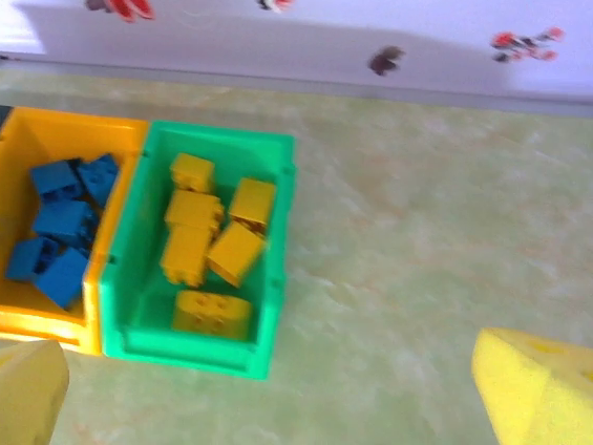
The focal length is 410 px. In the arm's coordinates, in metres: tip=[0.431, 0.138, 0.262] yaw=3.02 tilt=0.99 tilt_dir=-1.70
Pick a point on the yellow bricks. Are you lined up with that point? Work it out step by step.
Yellow bricks: at (199, 240)
Going straight down, the gripper lands at: (268, 416)
Gap right in the image ≈ -0.053 m
Gap up in the image ≈ 0.127 m
Image right, in the arm's axes = (cos(yaw), sin(yaw)) = (cos(3.02), sin(3.02)) = (-0.993, 0.121)
Image up, in the arm's axes = (-sin(yaw), cos(yaw)) = (-0.121, -0.993)
Move = gap right × image right + gap up × image up = -0.053 × (-0.993, 0.121) + 0.127 × (-0.121, -0.993) = (0.037, -0.133) m
Goal = tip + move = (0.431, 0.138) + (0.037, -0.133) = (0.468, 0.005) m
Distance to move = √(0.037² + (-0.133)²) = 0.138 m
Lined up (within 0.02 m)? 0.138 ≥ 0.02, so no
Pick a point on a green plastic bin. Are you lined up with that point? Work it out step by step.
Green plastic bin: at (189, 351)
Going straight down, the gripper lands at: (268, 416)
Gap right in the image ≈ -0.054 m
Gap up in the image ≈ 0.041 m
Image right, in the arm's axes = (cos(yaw), sin(yaw)) = (cos(3.02), sin(3.02)) = (-0.993, 0.121)
Image up, in the arm's axes = (-sin(yaw), cos(yaw)) = (-0.121, -0.993)
Move = gap right × image right + gap up × image up = -0.054 × (-0.993, 0.121) + 0.041 × (-0.121, -0.993) = (0.049, -0.047) m
Goal = tip + move = (0.431, 0.138) + (0.049, -0.047) = (0.480, 0.091) m
Distance to move = √(0.049² + (-0.047)²) = 0.068 m
Lined up (within 0.02 m)? 0.068 ≥ 0.02, so no
